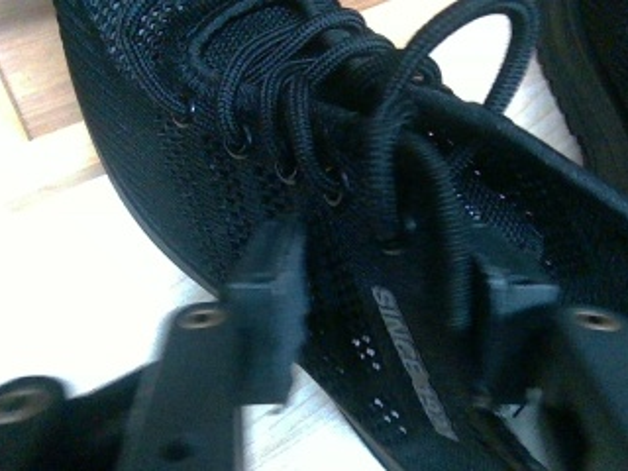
- depth of the spot at pixel (497, 34): 9in
- line length the spot at pixel (352, 344) to the spot at pixel (544, 313): 2in
- measured depth of the spot at pixel (544, 313): 3in
